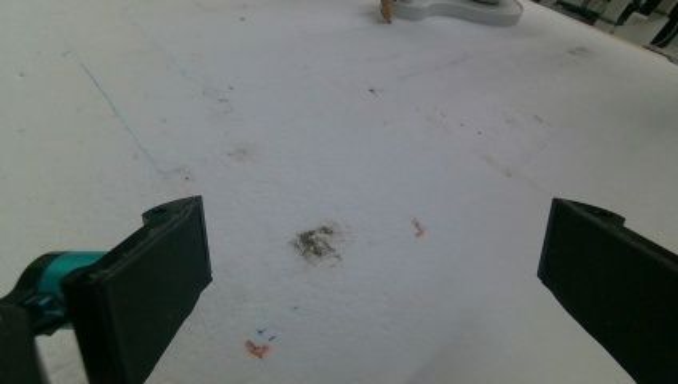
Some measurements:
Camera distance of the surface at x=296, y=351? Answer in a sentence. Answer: The camera sees the surface at x=296, y=351 at a depth of 13.2 centimetres.
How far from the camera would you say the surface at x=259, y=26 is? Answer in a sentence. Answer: In camera coordinates, the surface at x=259, y=26 has a depth of 32.9 centimetres.
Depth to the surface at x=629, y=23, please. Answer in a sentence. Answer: From where the picture was taken, the surface at x=629, y=23 is about 219.3 centimetres away.
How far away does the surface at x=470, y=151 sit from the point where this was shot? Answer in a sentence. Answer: The distance from the camera to the surface at x=470, y=151 is 24.5 centimetres.
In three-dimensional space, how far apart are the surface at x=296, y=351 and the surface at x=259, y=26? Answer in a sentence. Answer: The segment joining the surface at x=296, y=351 and the surface at x=259, y=26 has a length of 30.0 centimetres.
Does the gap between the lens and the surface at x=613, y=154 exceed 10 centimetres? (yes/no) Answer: Yes.
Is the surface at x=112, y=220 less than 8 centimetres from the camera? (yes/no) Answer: No.
